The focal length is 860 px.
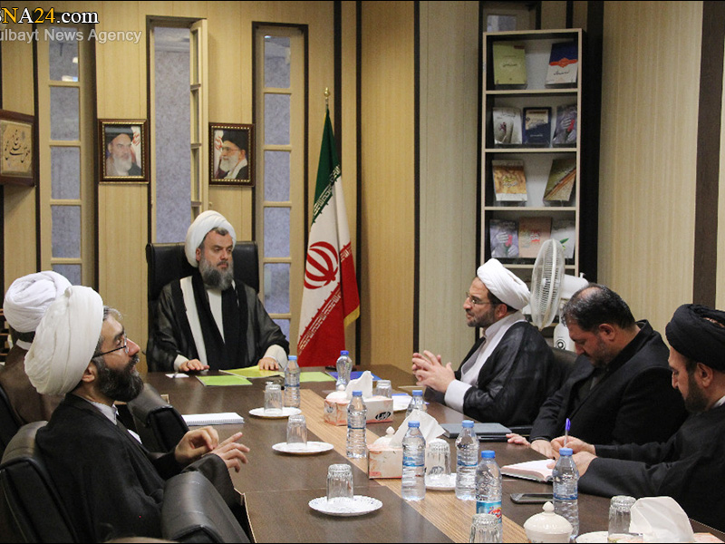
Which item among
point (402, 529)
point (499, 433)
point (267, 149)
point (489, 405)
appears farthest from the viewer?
point (267, 149)

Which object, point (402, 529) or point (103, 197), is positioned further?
point (103, 197)

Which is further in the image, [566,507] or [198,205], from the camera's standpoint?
[198,205]

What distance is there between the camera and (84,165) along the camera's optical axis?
6170 mm

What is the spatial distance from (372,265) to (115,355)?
13.7ft

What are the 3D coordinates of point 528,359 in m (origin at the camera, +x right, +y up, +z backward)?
(0.75, -0.40, -3.89)

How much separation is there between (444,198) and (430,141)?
1.30 ft

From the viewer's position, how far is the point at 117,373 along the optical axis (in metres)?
2.45

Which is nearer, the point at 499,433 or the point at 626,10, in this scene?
the point at 499,433

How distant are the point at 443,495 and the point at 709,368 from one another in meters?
0.84

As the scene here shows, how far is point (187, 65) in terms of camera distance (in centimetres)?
796

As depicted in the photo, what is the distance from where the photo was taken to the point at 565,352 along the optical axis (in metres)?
4.03

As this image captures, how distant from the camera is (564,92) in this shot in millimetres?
5561

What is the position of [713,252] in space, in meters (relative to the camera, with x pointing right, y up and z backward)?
(1.85, 0.10, -4.53)

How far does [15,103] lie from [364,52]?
251 cm

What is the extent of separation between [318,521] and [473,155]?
422 cm

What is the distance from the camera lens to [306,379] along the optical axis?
436 centimetres

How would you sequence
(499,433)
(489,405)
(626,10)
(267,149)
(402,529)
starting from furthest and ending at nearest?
(267,149) → (626,10) → (489,405) → (499,433) → (402,529)

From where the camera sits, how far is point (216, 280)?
510 centimetres

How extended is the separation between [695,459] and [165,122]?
630 centimetres

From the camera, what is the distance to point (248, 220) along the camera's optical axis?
21.1 ft

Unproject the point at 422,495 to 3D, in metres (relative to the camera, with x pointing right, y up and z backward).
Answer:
(0.16, -0.60, -2.30)

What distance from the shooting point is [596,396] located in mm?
3270
